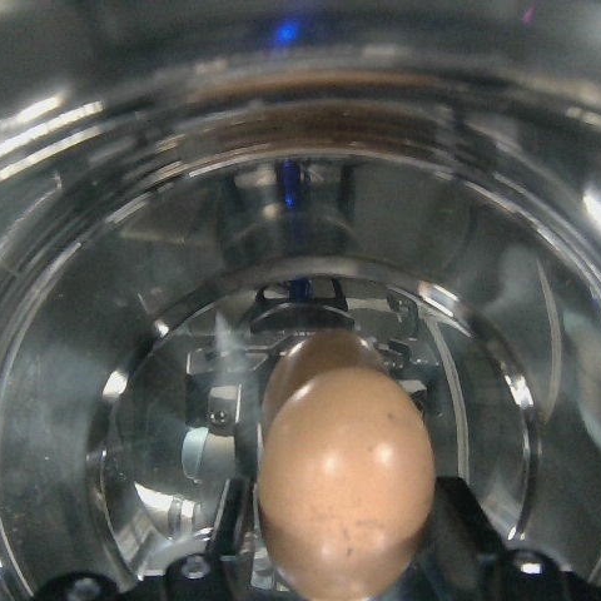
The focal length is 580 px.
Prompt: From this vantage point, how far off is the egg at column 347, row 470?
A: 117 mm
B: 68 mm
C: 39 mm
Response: A

